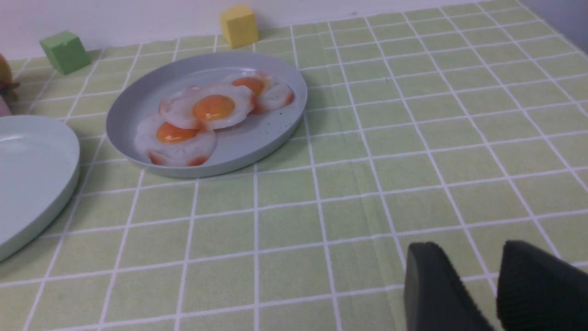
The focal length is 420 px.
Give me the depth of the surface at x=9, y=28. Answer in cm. Maybe 52.7 centimeters.
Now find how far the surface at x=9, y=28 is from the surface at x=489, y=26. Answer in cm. ~59.3 centimeters
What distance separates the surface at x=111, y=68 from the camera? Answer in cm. 50.6 centimeters or so.
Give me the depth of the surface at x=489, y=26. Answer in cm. Its depth is about 49.7 centimeters.
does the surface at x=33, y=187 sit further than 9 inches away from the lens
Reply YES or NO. YES
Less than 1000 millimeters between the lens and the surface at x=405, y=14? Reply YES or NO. YES
